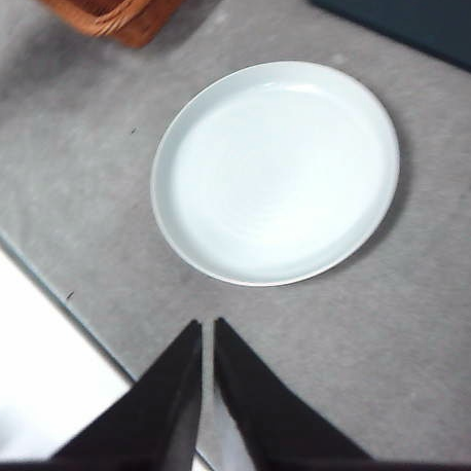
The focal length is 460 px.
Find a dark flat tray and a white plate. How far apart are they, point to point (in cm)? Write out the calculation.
Dark flat tray: at (425, 24), depth ≈ 35.8 cm
White plate: at (276, 170), depth ≈ 36.0 cm
Difference in the image plane ≈ 16.0 cm
Depth difference = 36.0 - 35.8 = 0.2 cm
Total distance = √(difference in the image plane² + depth difference²) = √(16.0² + 0.2²) = 16.0 cm
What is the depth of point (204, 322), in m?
0.341
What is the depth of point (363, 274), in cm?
31.5
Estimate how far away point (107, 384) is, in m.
0.350
